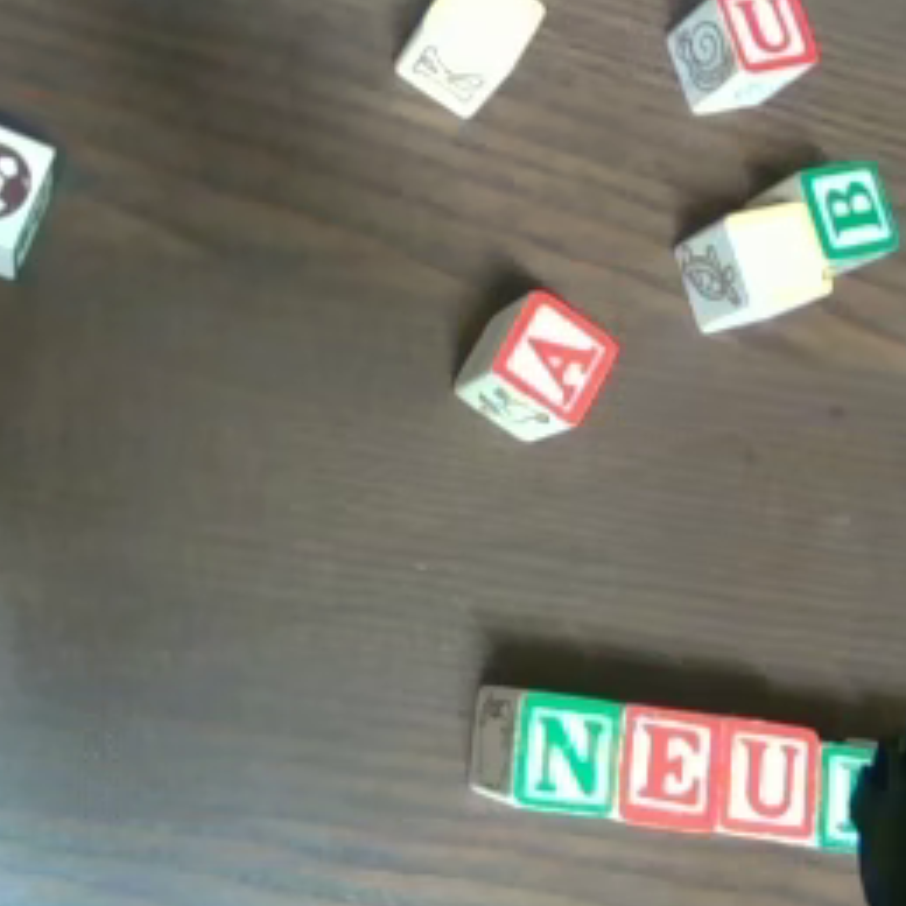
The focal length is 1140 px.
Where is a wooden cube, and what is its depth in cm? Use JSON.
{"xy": [456, 57], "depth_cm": 33.9}
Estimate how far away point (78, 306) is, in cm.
31.9
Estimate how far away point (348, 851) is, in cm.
30.7
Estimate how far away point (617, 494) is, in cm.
34.7
